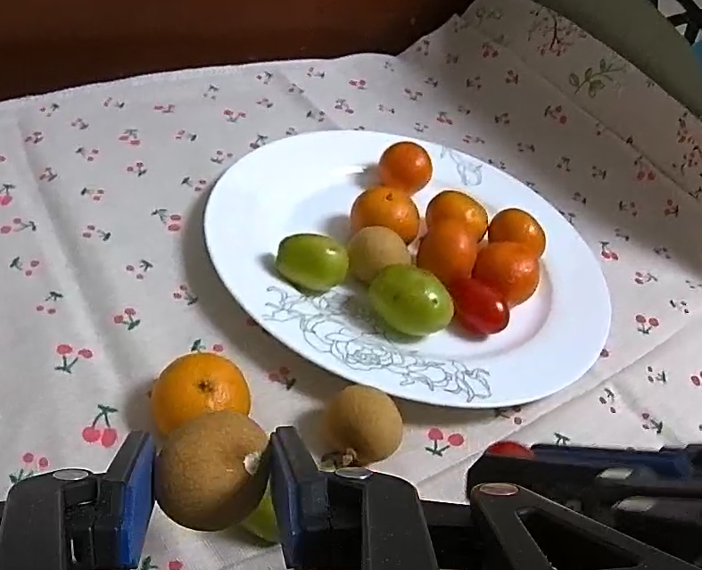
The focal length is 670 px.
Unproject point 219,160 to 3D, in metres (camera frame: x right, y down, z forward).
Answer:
(-0.072, -0.070, 0.365)

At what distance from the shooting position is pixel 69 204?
1.009 feet

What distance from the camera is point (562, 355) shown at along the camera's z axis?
288mm

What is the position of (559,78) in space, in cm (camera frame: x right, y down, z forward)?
(15.8, -14.9, 46.0)

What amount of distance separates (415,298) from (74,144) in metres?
0.213

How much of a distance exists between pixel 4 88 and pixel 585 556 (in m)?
0.472

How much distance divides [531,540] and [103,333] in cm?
21.0

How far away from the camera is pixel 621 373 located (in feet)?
0.994

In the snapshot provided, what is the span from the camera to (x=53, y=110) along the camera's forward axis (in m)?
0.368

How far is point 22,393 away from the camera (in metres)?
0.222

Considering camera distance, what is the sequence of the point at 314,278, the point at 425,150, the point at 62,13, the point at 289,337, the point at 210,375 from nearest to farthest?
the point at 210,375 < the point at 289,337 < the point at 314,278 < the point at 425,150 < the point at 62,13

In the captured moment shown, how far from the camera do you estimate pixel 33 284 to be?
0.868 feet

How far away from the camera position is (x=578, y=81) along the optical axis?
450 millimetres

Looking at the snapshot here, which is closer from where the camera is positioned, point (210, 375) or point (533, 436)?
point (210, 375)

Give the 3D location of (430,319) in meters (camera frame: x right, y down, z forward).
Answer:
(0.033, 0.014, 0.275)

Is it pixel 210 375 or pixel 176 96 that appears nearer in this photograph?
pixel 210 375

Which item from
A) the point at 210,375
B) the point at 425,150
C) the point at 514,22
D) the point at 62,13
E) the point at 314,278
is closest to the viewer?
the point at 210,375

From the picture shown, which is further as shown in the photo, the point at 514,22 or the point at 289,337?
the point at 514,22

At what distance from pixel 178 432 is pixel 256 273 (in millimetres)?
148

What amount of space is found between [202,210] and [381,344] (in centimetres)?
12.0

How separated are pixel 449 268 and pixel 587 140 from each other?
0.703 ft

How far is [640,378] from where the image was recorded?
0.992 ft

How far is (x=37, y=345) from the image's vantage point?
0.241 m
